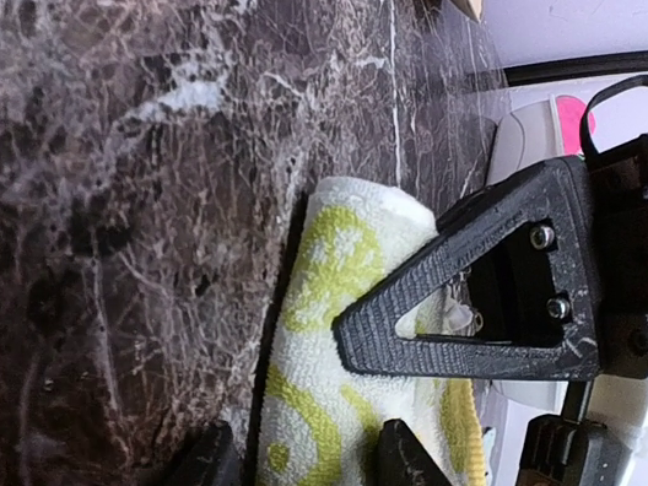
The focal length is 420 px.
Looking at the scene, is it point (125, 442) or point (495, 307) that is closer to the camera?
point (125, 442)

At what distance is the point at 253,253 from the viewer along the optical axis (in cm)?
11.0

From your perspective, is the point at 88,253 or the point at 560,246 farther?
the point at 560,246

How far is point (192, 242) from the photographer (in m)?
0.092

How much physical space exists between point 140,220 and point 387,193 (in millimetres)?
63

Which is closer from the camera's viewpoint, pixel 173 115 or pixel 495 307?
pixel 173 115

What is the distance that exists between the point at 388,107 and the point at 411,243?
10.3 cm

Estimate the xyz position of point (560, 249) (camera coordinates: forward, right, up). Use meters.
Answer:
(0.106, 0.067, -0.002)

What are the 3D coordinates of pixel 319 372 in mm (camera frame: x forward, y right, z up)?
(101, -1, -32)

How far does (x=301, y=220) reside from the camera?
0.128 metres

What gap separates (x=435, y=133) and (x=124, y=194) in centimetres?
21.7

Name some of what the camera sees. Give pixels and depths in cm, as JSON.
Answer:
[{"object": "roll", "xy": [302, 356], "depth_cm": 10.2}]

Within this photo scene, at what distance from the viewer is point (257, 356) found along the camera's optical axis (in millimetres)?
110

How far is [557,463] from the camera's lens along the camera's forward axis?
0.122m

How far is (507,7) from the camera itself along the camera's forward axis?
0.572 m

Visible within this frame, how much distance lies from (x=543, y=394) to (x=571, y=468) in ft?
0.904

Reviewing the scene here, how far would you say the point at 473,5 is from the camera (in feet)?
1.034

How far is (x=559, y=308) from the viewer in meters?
0.106
